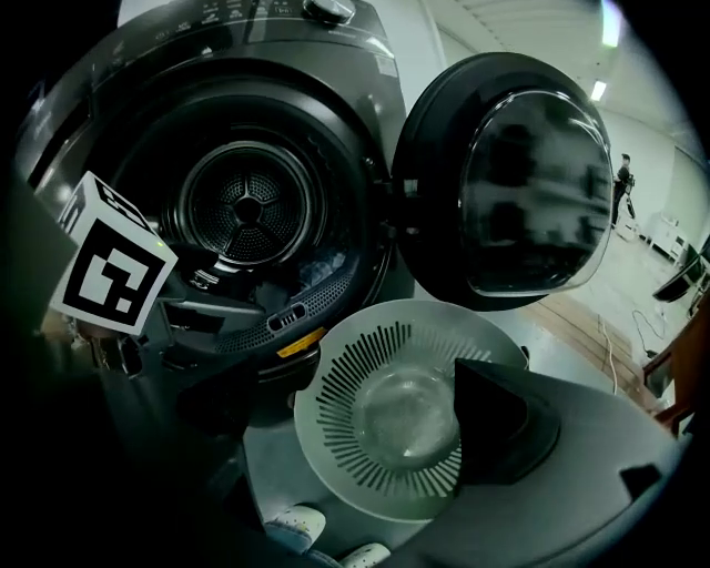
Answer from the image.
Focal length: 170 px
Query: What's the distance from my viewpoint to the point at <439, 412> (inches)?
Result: 14.0
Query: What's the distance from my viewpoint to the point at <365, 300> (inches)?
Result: 13.3
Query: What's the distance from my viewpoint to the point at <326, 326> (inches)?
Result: 12.5
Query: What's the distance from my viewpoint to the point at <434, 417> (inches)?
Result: 13.8
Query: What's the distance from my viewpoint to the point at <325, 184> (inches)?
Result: 22.7
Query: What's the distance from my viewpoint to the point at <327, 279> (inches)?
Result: 13.5
